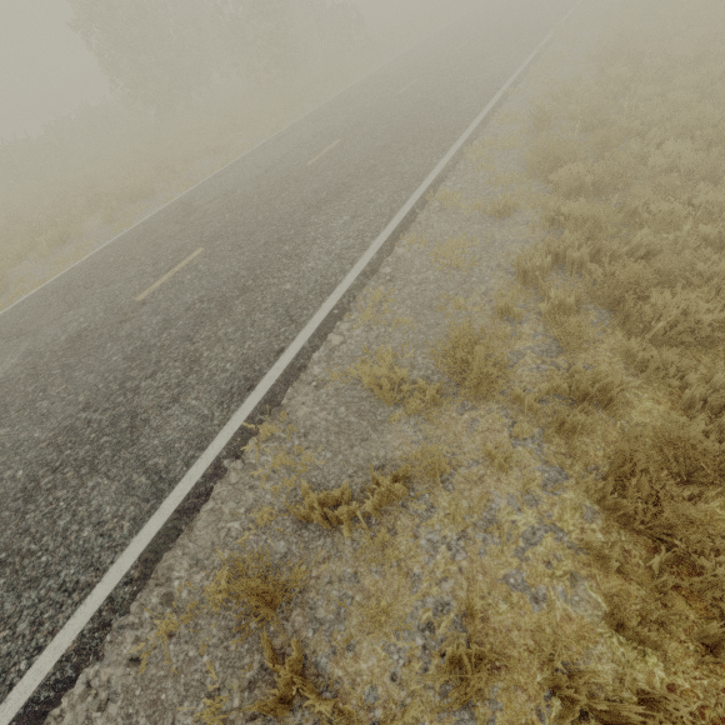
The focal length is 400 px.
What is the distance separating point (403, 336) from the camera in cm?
538

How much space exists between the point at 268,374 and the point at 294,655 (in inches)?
123

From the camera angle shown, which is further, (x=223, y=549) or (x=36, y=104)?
(x=36, y=104)

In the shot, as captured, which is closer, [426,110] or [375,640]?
[375,640]

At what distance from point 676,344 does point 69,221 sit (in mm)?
14801

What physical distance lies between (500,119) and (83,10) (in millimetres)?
18598

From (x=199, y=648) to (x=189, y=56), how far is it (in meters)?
25.7

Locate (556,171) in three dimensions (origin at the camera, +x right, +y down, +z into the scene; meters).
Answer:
(3.53, -3.47, 7.31)

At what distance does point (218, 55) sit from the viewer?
77.5 ft

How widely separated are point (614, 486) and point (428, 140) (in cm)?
925

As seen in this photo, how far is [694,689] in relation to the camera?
8.74 feet

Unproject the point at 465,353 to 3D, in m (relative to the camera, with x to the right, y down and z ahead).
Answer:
(1.12, -0.10, 4.38)

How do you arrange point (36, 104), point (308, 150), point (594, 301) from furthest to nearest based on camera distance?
point (36, 104) > point (308, 150) > point (594, 301)

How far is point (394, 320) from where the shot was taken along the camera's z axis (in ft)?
18.4

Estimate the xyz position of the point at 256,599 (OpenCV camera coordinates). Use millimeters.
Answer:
(-820, 1835, 3101)

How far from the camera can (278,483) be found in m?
4.18

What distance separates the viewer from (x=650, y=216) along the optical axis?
592 centimetres

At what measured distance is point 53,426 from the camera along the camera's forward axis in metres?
5.16

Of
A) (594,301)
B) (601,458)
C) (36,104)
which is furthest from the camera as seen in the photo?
(36,104)

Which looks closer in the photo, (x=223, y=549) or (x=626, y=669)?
(x=626, y=669)

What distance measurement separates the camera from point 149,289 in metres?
7.30

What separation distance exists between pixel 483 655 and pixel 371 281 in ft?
16.3

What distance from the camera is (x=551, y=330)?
4.91 m
